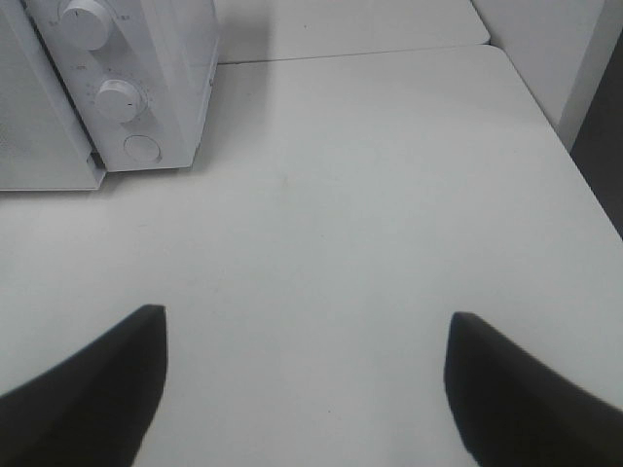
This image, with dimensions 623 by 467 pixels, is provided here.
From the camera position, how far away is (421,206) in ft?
1.617

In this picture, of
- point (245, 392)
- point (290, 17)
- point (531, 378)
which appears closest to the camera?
point (531, 378)

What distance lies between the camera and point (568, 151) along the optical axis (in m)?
0.594

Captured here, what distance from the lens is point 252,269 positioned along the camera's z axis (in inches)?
17.69

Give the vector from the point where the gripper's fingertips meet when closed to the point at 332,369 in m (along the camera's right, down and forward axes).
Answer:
(0.016, 0.087, 0.255)

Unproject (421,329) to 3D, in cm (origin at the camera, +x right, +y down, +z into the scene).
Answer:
(8.9, 9.2, 39.6)

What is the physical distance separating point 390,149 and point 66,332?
374 mm

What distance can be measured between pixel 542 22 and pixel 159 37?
445mm

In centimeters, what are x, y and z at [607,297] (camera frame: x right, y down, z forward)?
(24.6, 6.7, 40.8)

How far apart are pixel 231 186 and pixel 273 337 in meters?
0.196

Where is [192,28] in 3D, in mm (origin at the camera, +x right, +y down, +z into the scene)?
(-138, -216, 566)

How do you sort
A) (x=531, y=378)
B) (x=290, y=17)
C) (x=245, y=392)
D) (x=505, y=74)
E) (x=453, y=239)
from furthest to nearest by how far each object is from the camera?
(x=290, y=17), (x=505, y=74), (x=453, y=239), (x=245, y=392), (x=531, y=378)

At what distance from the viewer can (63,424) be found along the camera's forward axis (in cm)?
6.8

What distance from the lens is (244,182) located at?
0.534 meters

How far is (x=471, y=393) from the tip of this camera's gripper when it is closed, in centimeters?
3.8

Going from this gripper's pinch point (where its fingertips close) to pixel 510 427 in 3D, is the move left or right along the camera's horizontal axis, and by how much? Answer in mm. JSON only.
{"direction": "right", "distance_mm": 37}

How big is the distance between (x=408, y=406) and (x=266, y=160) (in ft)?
1.028

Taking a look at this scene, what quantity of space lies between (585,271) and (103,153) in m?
0.479

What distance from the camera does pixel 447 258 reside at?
0.445 metres

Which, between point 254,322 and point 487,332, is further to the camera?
point 254,322

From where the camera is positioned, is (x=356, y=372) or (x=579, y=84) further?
(x=579, y=84)

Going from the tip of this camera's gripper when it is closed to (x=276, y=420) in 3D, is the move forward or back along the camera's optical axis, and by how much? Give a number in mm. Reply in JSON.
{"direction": "forward", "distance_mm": 231}

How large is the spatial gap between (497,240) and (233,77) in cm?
42.9

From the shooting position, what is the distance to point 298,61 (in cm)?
70.9

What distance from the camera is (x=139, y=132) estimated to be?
19.57 inches

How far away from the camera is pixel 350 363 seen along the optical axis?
0.379 meters

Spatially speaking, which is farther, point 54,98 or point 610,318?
point 54,98
